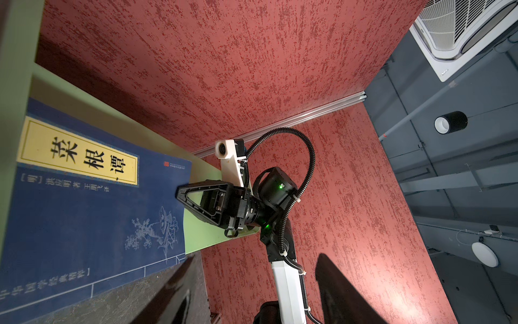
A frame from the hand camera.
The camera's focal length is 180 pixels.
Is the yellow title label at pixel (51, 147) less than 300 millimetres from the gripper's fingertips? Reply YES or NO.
YES

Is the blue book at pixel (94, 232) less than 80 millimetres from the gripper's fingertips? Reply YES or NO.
NO

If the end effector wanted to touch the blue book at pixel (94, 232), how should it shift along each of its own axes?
139 millimetres left, 33 millimetres down and 51 millimetres forward

